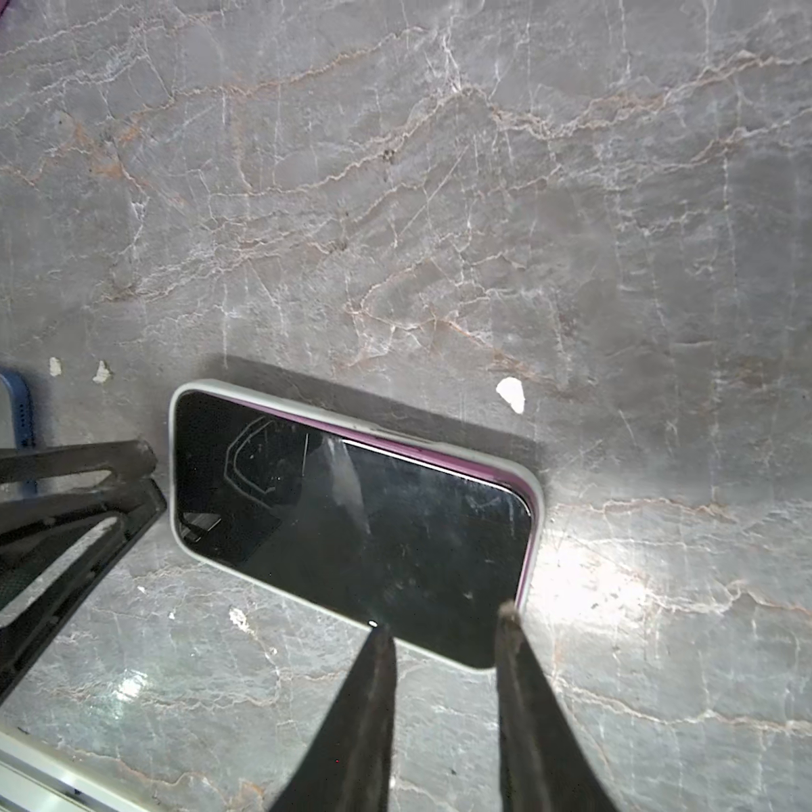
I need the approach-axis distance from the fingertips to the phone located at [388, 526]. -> 6.7 cm
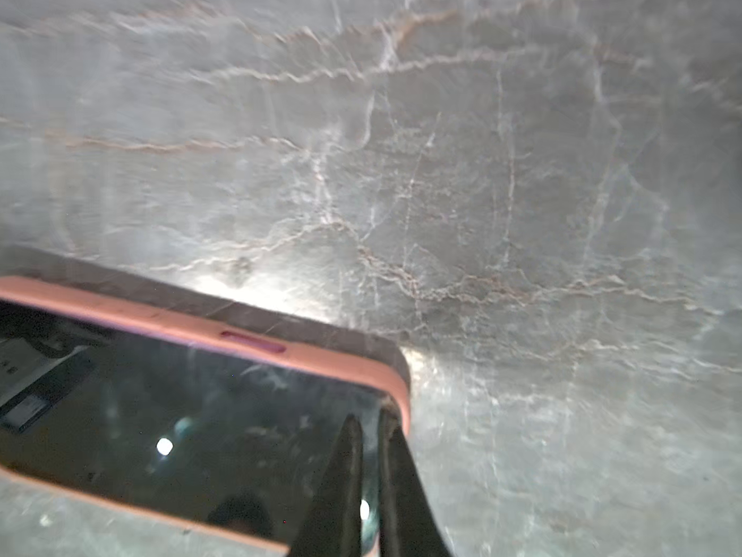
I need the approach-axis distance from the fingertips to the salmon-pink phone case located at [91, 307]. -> 3.2 cm
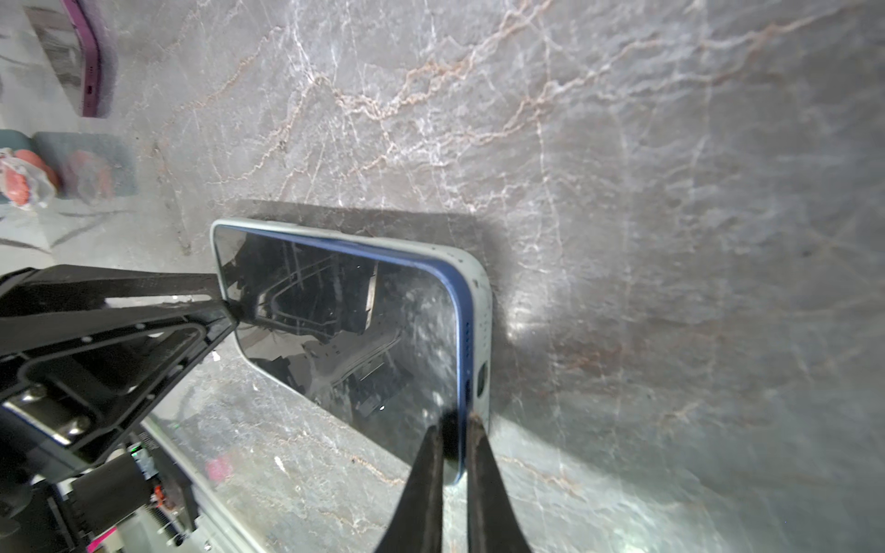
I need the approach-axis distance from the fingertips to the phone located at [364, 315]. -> 2.3 cm
